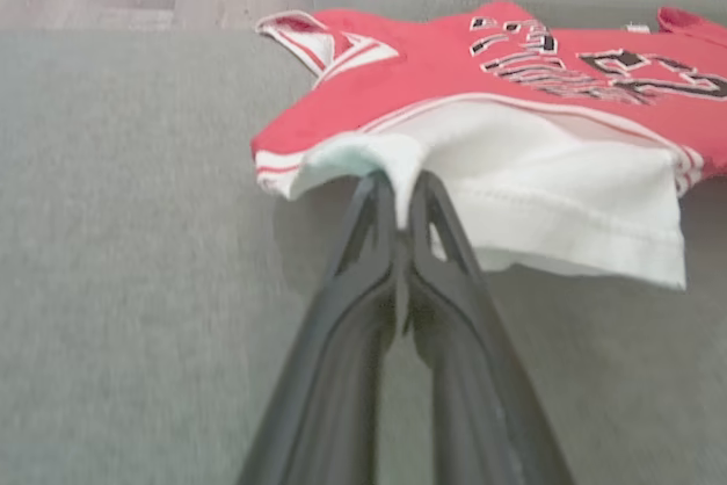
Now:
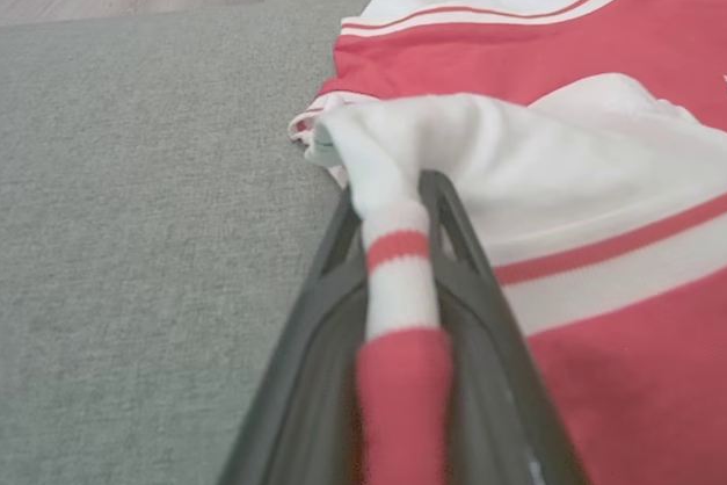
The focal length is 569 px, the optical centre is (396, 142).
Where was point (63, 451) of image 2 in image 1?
[203, 415]
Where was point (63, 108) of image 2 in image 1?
[93, 126]
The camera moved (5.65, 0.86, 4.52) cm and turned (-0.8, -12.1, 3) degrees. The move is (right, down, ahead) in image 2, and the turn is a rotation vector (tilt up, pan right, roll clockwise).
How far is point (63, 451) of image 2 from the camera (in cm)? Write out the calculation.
Match in image 1: (203, 415)
Lens distortion: too large to triangulate
Estimated depth ≈ 12.1 cm
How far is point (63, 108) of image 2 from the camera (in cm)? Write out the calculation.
Match in image 1: (93, 126)
Lens distortion: small
Corrected for the turn = (93, 126) rotated by (0.8, 12.1, -3) degrees = (233, 131)
Parallax in x = 233 - 63 = 170 px
Pixels from centre = 233 - 396 = -163 px
Depth = (focal length · move right - pixels from centre · move ahead) / parallax = (569 · 5.65 - (-163) · 4.52) / 170 = (3214.85 - (-736.76)) / 170 = 3951.61 / 170 = 23.2 cm
